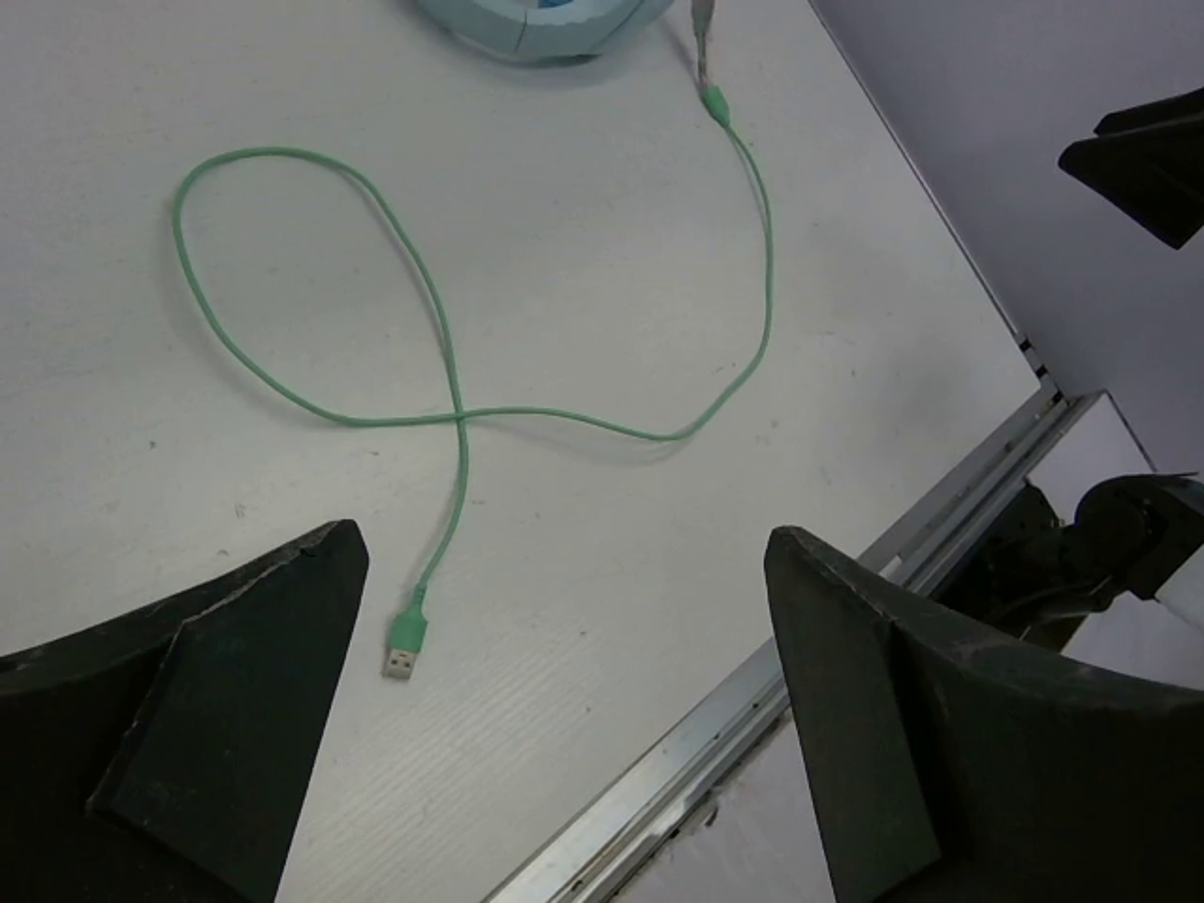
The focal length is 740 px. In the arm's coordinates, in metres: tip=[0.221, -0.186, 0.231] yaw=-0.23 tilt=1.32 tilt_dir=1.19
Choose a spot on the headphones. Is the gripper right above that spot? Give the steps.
Headphones: at (557, 29)
Spot straight below the gripper: (341, 661)
Gap right in the picture ~ 0.066 m
Gap up in the picture ~ 0.370 m
Picture right, in the arm's axes = (cos(yaw), sin(yaw)) = (cos(-0.23), sin(-0.23)) = (0.974, -0.228)
Picture up, in the arm's axes = (-sin(yaw), cos(yaw)) = (0.228, 0.974)
Move = gap right * picture right + gap up * picture up = 0.066 * (0.974, -0.228) + 0.370 * (0.228, 0.974) = (0.149, 0.345) m
Goal = tip + move = (0.221, -0.186) + (0.149, 0.345) = (0.370, 0.159) m
Length of the move = sqrt(0.149**2 + 0.345**2) = 0.376 m
Lined up (within 0.02 m)? 0.376 >= 0.02, so no
